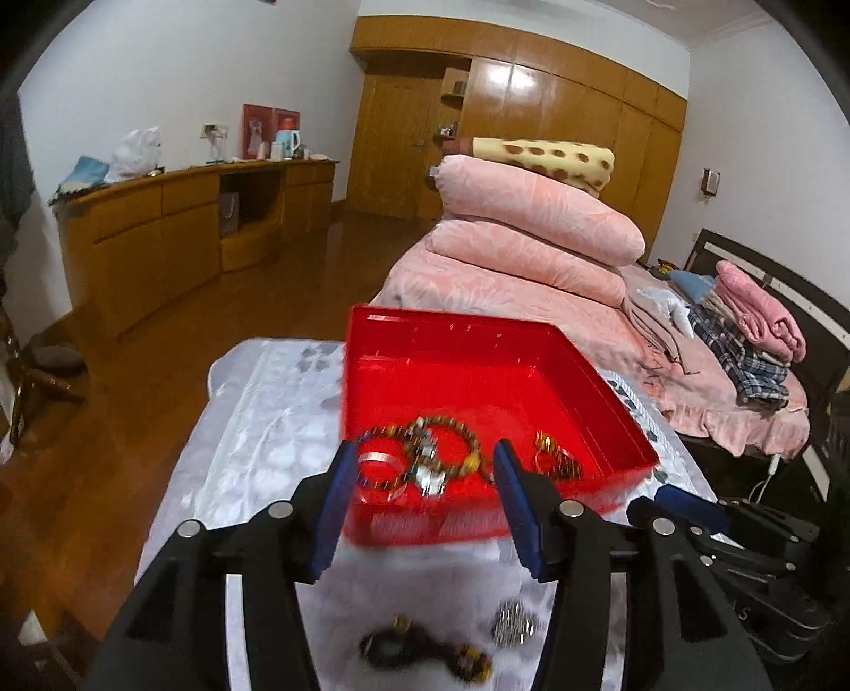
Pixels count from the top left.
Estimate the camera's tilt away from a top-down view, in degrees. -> 59°
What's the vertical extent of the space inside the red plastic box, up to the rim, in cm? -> 6 cm
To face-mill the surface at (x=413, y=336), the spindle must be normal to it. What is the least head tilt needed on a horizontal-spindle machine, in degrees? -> 3°
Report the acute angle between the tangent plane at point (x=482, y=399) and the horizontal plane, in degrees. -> 1°
